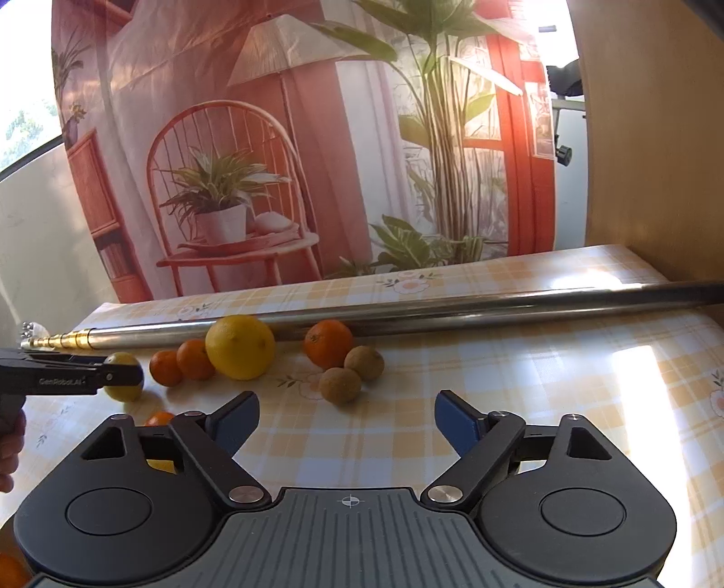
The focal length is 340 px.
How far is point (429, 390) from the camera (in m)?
0.229
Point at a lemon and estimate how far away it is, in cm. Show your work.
Location: (240, 343)
Opposite edges: (240, 315), (240, 380)
Apparent span = 380 − 315 = 65 px
Physical span ≈ 5.2 cm
Distance = focal length × physical span ÷ apparent span = 340 × 5.2 ÷ 65 = 27.2 cm
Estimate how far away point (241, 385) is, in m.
0.273
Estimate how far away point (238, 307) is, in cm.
40.5
